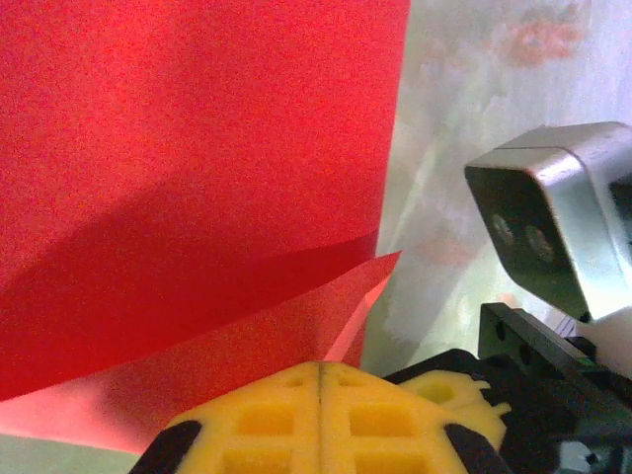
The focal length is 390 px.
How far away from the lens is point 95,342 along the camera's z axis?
63 millimetres

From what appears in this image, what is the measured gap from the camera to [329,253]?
104 mm

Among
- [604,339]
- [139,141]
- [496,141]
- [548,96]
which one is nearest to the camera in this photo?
[139,141]

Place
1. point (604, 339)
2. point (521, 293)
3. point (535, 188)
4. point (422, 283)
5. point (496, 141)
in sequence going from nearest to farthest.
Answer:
point (535, 188)
point (604, 339)
point (422, 283)
point (496, 141)
point (521, 293)

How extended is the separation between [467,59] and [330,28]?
78mm

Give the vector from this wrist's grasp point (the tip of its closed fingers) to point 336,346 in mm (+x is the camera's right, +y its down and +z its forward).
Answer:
(4, -2, 4)

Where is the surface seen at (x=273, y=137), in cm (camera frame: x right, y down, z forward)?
(-0.9, -2.1, 8.1)

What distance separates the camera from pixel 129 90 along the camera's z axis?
0.06 metres

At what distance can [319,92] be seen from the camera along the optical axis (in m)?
0.09

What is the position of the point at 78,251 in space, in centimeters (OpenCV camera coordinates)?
(-3.6, 0.2, 5.9)

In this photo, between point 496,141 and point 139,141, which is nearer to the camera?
point 139,141

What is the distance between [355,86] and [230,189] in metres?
0.04

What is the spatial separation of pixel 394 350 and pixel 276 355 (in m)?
0.07

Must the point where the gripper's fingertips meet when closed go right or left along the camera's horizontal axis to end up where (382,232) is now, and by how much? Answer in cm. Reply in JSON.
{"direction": "right", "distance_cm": 2.0}

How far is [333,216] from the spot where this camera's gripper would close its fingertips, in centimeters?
3.6

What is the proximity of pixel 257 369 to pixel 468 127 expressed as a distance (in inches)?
4.93

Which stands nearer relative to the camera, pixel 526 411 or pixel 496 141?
pixel 526 411

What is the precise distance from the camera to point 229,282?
0.267 feet

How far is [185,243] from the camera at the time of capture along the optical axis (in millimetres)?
72

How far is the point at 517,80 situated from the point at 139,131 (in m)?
0.18

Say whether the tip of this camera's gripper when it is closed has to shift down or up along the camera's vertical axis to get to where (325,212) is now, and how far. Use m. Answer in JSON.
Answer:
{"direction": "up", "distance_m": 0.036}

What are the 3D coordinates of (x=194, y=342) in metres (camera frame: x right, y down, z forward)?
(-0.023, 0.020, 0.073)

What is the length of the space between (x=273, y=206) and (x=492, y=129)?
13.2 cm

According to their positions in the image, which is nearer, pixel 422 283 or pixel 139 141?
pixel 139 141

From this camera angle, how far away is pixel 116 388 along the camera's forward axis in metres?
0.07

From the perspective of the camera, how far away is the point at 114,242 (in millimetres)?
62

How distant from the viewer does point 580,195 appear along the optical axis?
78 mm
